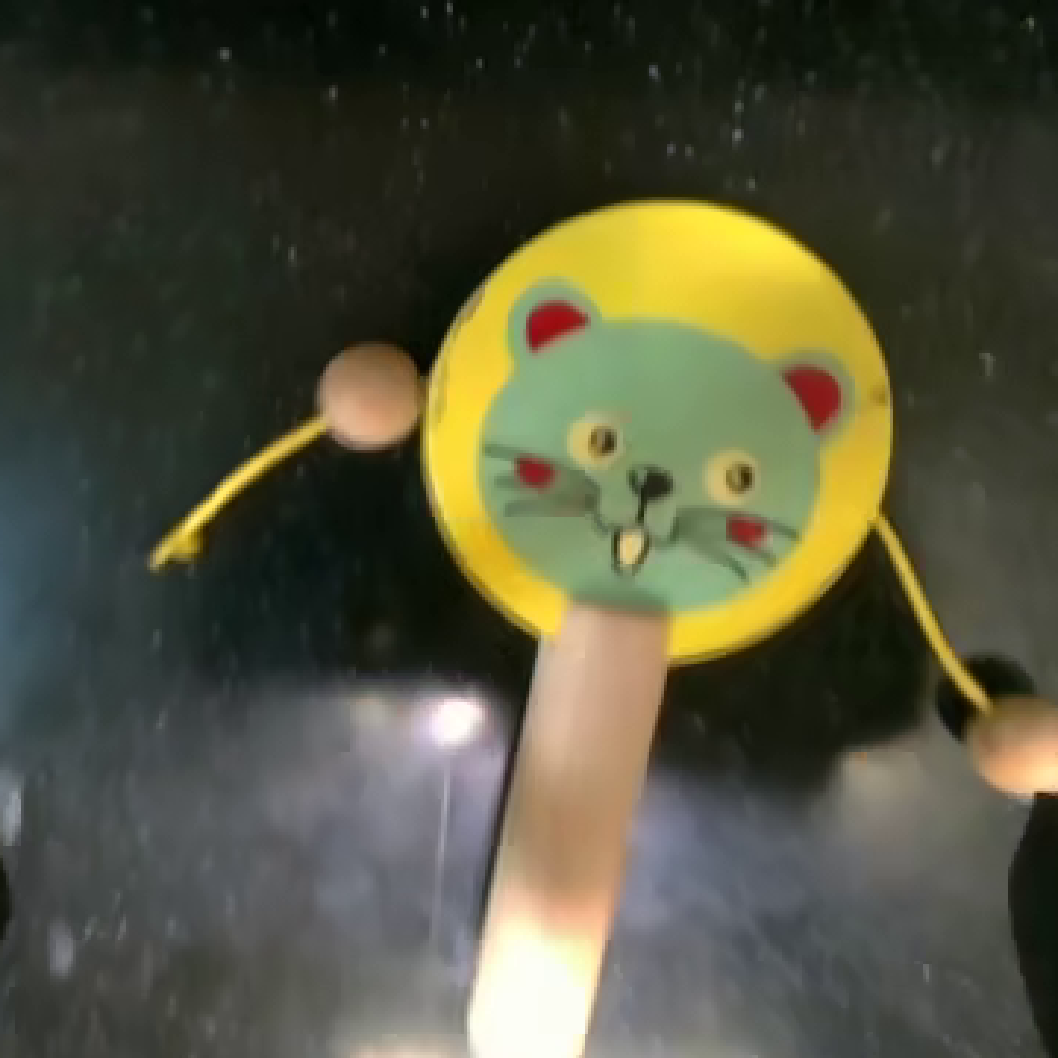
the wooden bead near 368,383 width (real)	1.2 cm
